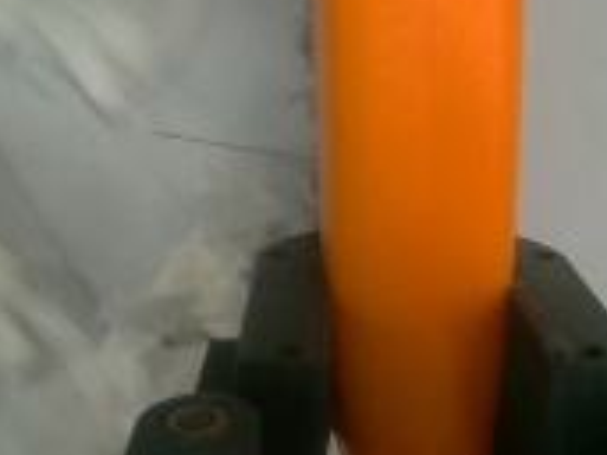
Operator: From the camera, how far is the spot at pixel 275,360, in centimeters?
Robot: 8 centimeters.
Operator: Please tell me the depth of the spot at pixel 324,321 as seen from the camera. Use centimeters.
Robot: 9 centimeters.
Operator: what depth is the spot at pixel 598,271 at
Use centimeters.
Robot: 17 centimeters.
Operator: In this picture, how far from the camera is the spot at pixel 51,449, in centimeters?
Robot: 16 centimeters.
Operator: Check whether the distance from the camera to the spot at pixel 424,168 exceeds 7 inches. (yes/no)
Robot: No.
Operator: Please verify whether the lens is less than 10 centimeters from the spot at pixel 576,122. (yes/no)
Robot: No.
